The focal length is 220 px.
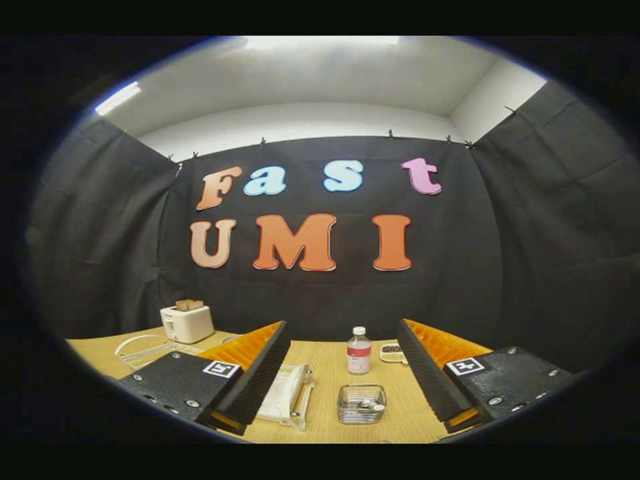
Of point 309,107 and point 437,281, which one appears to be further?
point 309,107

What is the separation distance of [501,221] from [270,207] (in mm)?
1073

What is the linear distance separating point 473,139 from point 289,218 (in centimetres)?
170.8

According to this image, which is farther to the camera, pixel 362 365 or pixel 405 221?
pixel 405 221

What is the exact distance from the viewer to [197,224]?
985mm

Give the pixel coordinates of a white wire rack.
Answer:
[148,349]

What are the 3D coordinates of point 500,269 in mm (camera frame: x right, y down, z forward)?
(814, 146, 734)

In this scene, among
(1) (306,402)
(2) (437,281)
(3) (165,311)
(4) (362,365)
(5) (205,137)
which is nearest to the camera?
(1) (306,402)

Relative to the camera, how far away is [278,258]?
89.7cm

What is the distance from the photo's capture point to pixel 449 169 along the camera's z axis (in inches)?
35.31

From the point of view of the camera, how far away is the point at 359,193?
91.6 cm

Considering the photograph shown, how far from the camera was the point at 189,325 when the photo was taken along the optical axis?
1.912ft

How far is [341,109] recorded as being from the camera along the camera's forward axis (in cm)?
154.6

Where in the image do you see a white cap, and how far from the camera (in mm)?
(359, 331), 484 mm

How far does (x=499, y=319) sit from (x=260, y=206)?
1262mm

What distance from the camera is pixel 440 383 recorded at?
0.201ft

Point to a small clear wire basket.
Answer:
(361, 405)

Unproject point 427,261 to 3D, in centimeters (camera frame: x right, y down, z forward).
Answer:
(43.9, 10.0, 81.8)

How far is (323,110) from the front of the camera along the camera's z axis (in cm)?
153.0

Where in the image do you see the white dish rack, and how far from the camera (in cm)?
(288, 395), 34.4 cm

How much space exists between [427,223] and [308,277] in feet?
1.869

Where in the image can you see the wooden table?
(325,427)

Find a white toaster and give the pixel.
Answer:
(187,321)
